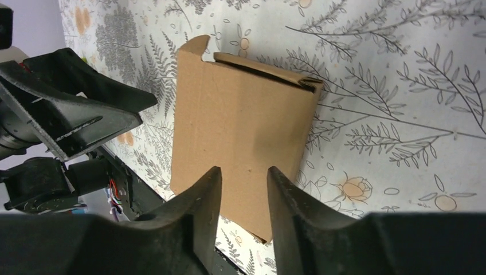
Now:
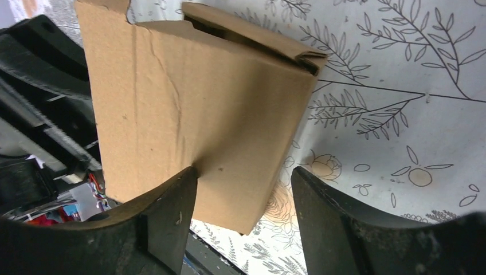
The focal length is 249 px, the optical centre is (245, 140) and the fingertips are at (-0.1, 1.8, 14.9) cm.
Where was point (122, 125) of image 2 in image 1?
[188, 130]
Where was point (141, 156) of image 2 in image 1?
[197, 155]
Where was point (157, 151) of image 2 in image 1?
[208, 151]
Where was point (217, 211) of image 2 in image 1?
[245, 212]
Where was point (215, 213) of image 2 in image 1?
[244, 214]
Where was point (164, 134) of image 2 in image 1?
[214, 138]
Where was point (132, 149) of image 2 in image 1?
[192, 149]
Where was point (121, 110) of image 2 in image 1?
[189, 118]
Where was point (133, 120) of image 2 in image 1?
[196, 125]
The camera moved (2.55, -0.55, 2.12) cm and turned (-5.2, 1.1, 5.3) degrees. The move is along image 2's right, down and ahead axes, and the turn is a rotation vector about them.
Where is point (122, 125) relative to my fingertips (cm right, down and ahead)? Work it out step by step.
In image 1: (188, 130)
Lens distortion: small
Without the rotation = (188, 130) rotated by (5.2, -1.1, -5.3) degrees = (181, 113)
Parallax in x = 181 - 122 = 59 px
Pixels from centre = 181 - 245 = -64 px
Depth = (focal length · move right - pixels from centre · move ahead) / parallax = (249 · 2.55 - (-64) · 2.12) / 59 = (634.95 - (-135.68)) / 59 = 770.63 / 59 = 13.1 cm
Right of the camera = (x - centre x) · depth / focal length = (122 - 245) · 13.1 / 249 = -6.5 cm
Down from the camera = (y - centre y) · depth / focal length = (125 - 140) · 13.1 / 249 = -0.8 cm
From the fingertips = (right, down, depth) - fingertips = (-6.5, -0.8, 13.1) - (-0.1, 1.8, 14.9) = (-6.4, -2.6, -1.8) cm
Between the fingers? no
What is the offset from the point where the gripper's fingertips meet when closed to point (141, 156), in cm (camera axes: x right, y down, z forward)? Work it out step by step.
In image 1: (197, 155)
Lens distortion: small
Without the rotation = (197, 155) rotated by (5.2, -1.1, -5.3) degrees = (193, 137)
Parallax in x = 193 - 141 = 52 px
Pixels from centre = 193 - 245 = -52 px
Depth = (focal length · move right - pixels from centre · move ahead) / parallax = (249 · 2.55 - (-52) · 2.12) / 52 = (634.95 - (-110.24)) / 52 = 745.19 / 52 = 14.3 cm
Right of the camera = (x - centre x) · depth / focal length = (141 - 245) · 14.3 / 249 = -6.0 cm
Down from the camera = (y - centre y) · depth / focal length = (156 - 140) · 14.3 / 249 = 0.9 cm
From the fingertips = (right, down, depth) - fingertips = (-6.0, 0.9, 14.3) - (-0.1, 1.8, 14.9) = (-5.9, -0.9, -0.6) cm
Between the fingers? no
